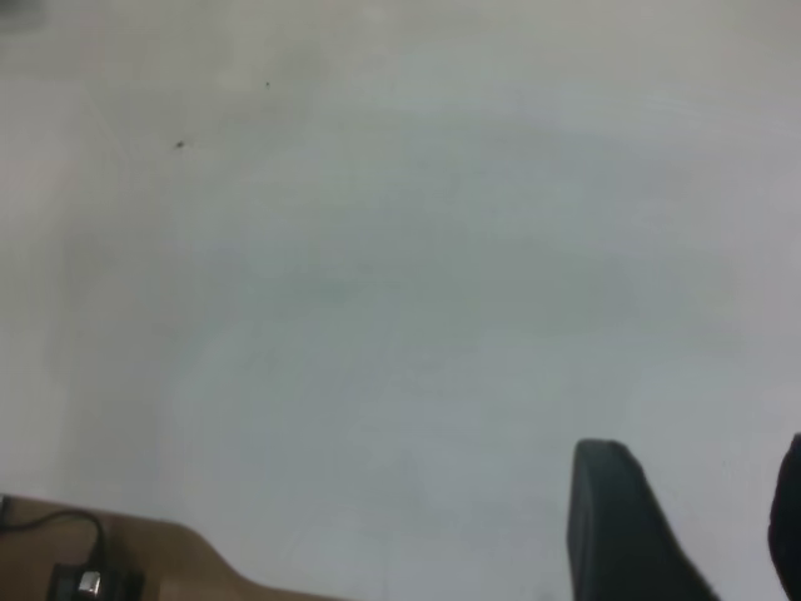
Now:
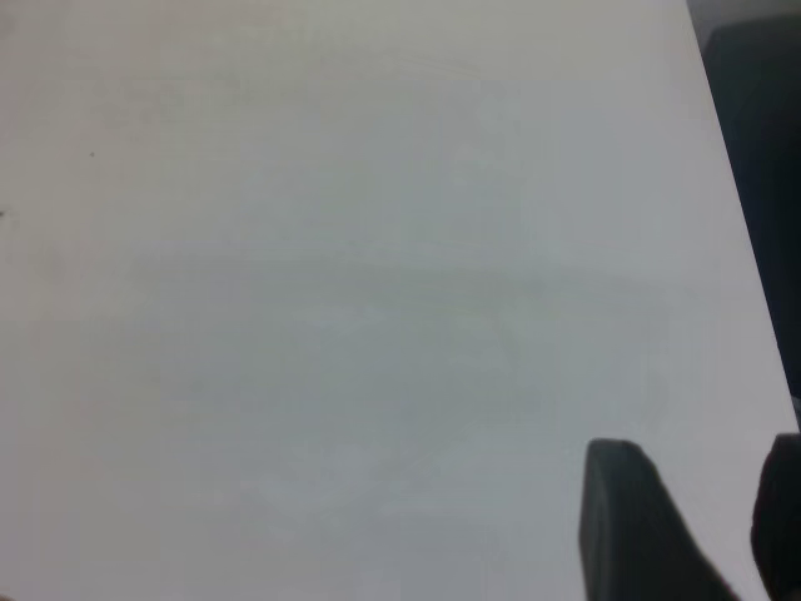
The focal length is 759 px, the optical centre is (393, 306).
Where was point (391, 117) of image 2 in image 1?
[575, 50]
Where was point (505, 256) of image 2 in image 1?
[695, 219]
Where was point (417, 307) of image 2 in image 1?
[592, 274]
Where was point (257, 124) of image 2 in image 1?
[428, 58]
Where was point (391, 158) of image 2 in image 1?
[572, 100]
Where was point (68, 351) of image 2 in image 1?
[241, 298]
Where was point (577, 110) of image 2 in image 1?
[794, 46]
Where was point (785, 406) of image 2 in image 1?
out of view
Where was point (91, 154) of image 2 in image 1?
[262, 90]
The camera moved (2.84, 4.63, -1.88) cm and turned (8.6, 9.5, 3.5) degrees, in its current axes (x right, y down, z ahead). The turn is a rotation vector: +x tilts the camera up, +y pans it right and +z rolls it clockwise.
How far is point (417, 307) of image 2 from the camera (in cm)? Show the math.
Match in image 1: (592, 274)
Lens distortion: small
Without the rotation = (592, 274) rotated by (-8.6, -9.5, -3.5) degrees = (464, 380)
Parallax in y = 380 - 307 = 73 px
Pixels from centre = 380 - 306 = 74 px
Depth = (focal length · move down - pixels from centre · move ahead) / parallax = (759 · 4.63 - 74 · (-1.88)) / 73 = (3514.17 - (-139.12)) / 73 = 3653.29 / 73 = 50.0 cm
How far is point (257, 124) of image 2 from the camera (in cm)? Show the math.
Match in image 1: (428, 58)
Lens distortion: small
Without the rotation = (428, 58) rotated by (-8.6, -9.5, -3.5) degrees = (291, 180)
Parallax in y = 180 - 124 = 56 px
Pixels from centre = 180 - 306 = -126 px
Depth = (focal length · move down - pixels from centre · move ahead) / parallax = (759 · 4.63 - (-126) · (-1.88)) / 56 = (3514.17 - 236.88) / 56 = 3277.29 / 56 = 58.5 cm
